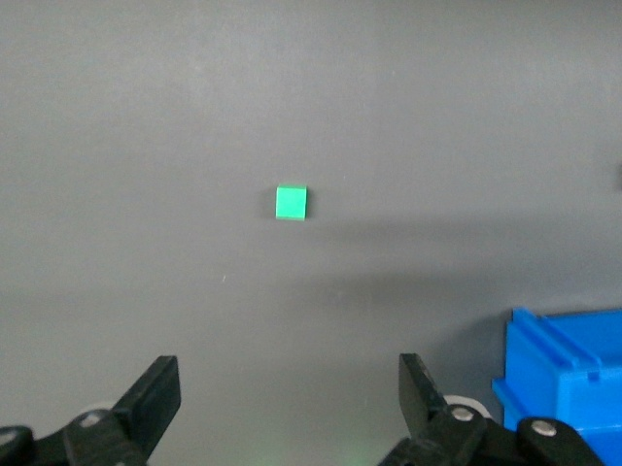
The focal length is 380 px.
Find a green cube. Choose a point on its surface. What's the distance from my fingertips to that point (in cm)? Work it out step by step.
Where the fingertips would meet: at (290, 379), depth ≈ 16.4 cm
Green cube: at (290, 196), depth ≈ 46.6 cm
Forward = object depth - fingertip depth = 46.6 - 16.4 = 30.2 cm
Right of the fingertips ≈ -1.9 cm
Down from the fingertips ≈ -11.2 cm
Straight-line distance = √(forward² + right² + down²) = √(30.2² + (-1.9)² + (-11.2)²) = 32.3 cm
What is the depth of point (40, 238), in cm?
49.2
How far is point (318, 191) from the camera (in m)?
0.483
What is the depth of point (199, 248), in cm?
49.8
